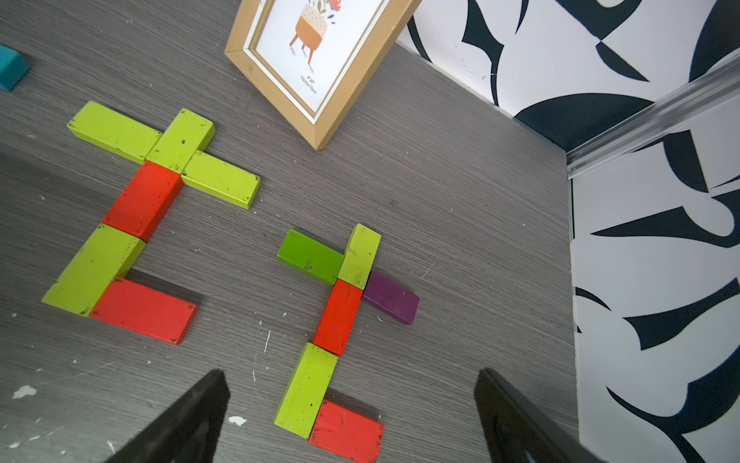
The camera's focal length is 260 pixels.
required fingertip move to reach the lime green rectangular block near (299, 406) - Left 1.9 inches; down 4.7 inches; forward 2.6 inches.
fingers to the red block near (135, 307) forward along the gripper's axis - 3.3 inches.
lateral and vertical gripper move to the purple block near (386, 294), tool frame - Right 1.1 inches; down 3.1 inches.
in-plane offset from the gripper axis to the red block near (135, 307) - Left 6.5 inches; down 1.7 inches.
